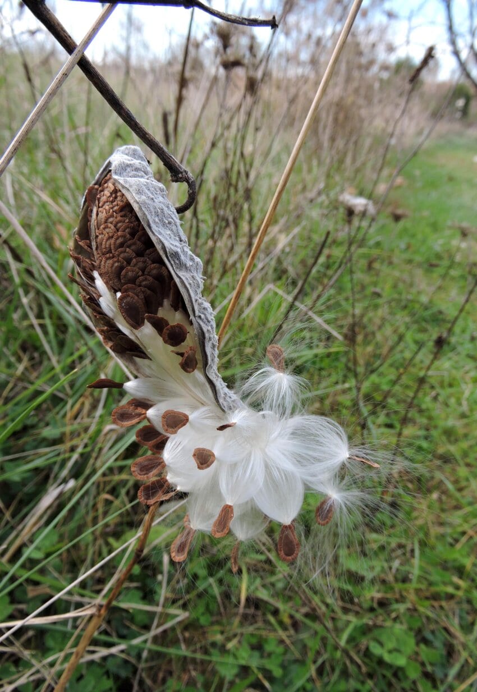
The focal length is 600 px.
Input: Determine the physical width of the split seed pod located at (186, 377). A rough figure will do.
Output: It's about 47 mm across.
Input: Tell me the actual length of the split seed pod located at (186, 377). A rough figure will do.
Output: It comes to about 110 mm.
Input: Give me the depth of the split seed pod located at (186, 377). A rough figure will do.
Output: Maybe 156 mm.
